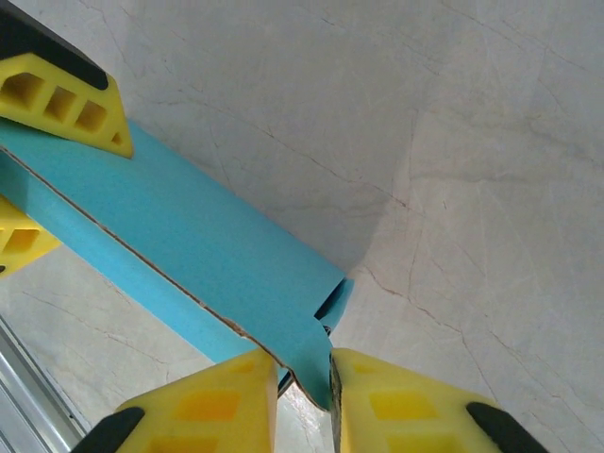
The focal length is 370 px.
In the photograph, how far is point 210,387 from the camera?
7.2 centimetres

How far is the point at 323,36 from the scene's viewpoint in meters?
0.236

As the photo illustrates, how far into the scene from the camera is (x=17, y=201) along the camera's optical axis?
125 millimetres

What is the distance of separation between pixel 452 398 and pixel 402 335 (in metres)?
0.170

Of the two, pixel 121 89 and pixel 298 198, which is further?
pixel 121 89

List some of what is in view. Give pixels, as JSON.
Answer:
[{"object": "box", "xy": [209, 245]}]

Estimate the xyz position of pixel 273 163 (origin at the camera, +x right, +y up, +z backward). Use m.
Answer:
(-0.016, 0.042, -0.245)

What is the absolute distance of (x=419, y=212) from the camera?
22.4cm

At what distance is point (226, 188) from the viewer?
25.1cm

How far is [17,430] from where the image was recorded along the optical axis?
0.296 metres

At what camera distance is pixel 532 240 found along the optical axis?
0.210 metres

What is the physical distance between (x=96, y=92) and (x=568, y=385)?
0.271 m

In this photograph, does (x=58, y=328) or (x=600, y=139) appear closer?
(x=600, y=139)

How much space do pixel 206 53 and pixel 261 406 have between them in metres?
0.250

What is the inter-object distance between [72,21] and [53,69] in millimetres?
230

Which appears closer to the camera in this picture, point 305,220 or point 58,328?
point 305,220

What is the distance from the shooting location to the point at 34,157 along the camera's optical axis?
11.2 centimetres

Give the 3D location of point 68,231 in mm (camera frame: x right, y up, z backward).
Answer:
(-75, -1, -121)
